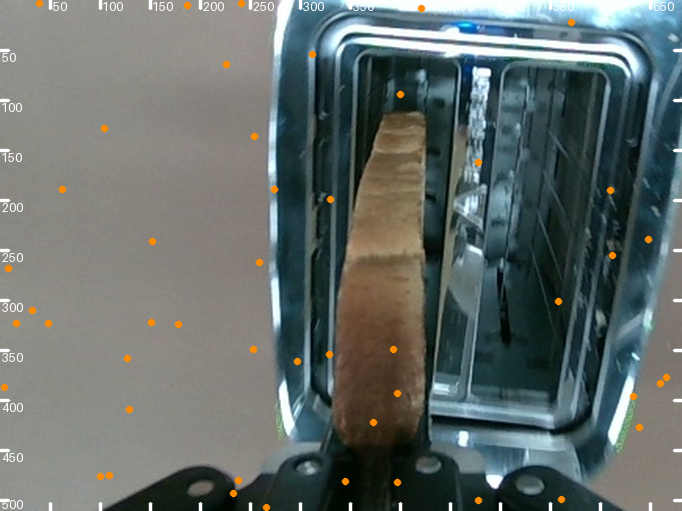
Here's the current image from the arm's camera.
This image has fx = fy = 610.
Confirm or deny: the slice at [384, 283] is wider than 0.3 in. yes
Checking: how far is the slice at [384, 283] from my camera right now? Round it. Somewhere near 5 in.
